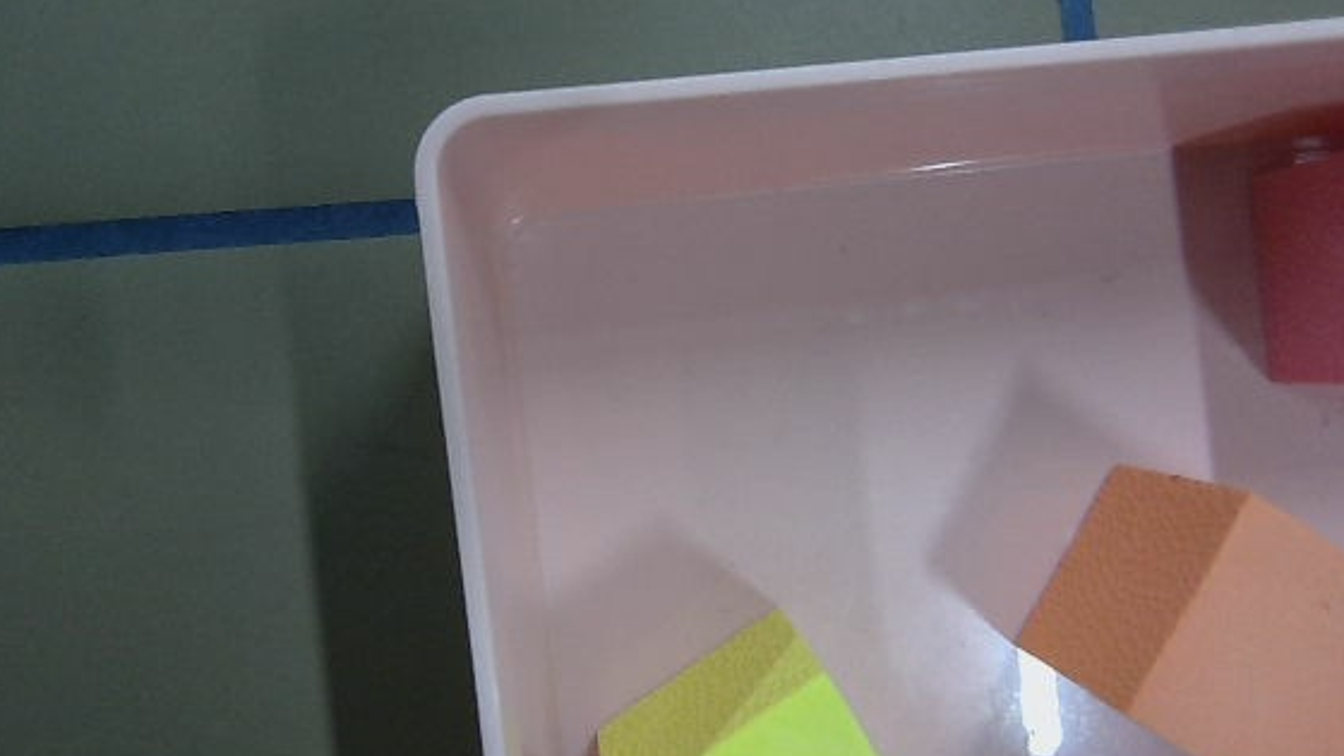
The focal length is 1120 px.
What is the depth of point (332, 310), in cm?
31.2
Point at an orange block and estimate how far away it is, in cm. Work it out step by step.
Location: (1196, 603)
Endpoints: (1172, 740), (1304, 525)
Span in pixels = sqrt((1304 - 1172)**2 + (740 - 525)**2) = 252 px
Actual span ~ 6.0 cm
Depth = focal length * actual span / span in pixels = 1120 * 6.0 / 252 = 26.7 cm
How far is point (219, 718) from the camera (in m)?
0.31
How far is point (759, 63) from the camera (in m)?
0.32
